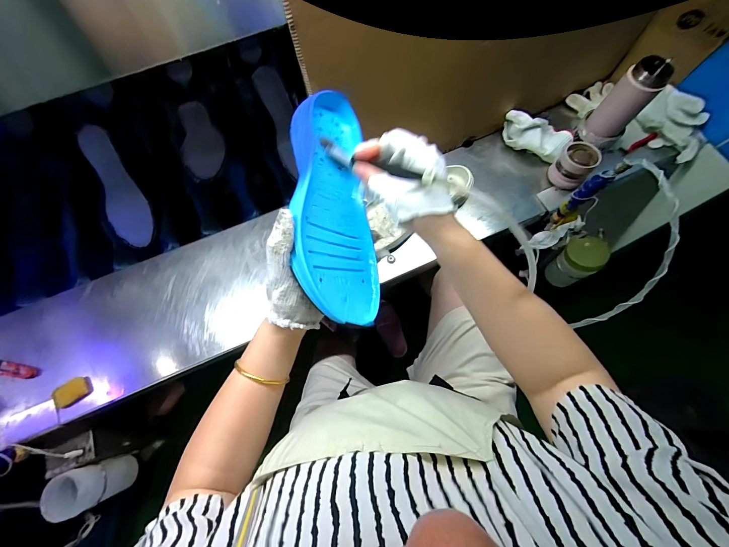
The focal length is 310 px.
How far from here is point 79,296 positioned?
60.4 cm

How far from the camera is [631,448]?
214mm

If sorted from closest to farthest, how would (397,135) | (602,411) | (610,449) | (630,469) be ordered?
(630,469) < (610,449) < (602,411) < (397,135)

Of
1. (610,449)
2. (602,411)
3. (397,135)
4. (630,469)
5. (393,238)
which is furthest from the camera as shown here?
(393,238)

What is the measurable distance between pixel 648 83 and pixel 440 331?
556 millimetres

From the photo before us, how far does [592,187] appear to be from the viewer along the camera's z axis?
0.522 meters

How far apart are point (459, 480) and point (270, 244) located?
0.245 metres

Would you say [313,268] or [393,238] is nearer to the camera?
[313,268]

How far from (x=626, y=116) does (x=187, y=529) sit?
86.4cm

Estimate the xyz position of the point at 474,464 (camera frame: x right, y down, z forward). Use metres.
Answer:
(0.081, 0.140, 0.228)

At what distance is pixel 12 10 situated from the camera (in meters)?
0.476

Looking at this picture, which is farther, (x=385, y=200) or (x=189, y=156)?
(x=189, y=156)

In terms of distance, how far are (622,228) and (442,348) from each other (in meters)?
0.761

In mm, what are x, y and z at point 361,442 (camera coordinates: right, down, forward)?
(-3, 133, 244)

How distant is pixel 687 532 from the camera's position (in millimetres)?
158

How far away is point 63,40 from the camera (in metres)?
0.554

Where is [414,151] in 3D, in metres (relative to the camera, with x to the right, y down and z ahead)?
(0.048, -0.117, 0.301)

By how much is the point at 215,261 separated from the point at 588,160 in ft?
2.477

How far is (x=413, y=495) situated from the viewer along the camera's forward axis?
190mm

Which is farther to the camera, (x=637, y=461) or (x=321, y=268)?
(x=321, y=268)

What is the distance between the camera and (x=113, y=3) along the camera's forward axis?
55.6 cm

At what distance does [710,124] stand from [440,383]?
0.837 m

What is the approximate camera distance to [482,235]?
24.16 inches
